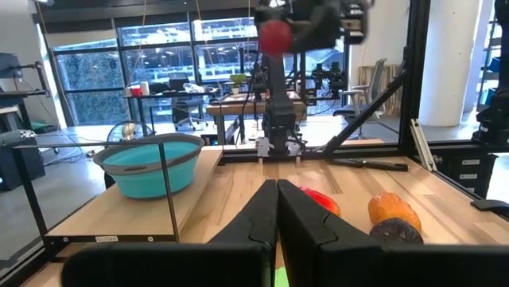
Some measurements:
If the end effector travels 40 centimetres straight along where it's pointed, does it stop short of the fruit seen at column 387, row 206?
Answer: No.
Must the jaws be moved left so they line up with the blue bowl seen at column 140, row 184?
Answer: Yes.
Would moving the gripper 20 centimetres in its pointing direction leave it still before the blue bowl seen at column 140, row 184?
Answer: Yes.
What lateral offset do the fingertips have to make up to be aligned with the fruit seen at column 387, row 206? Use cm.
Answer: Right by 18.9 centimetres.
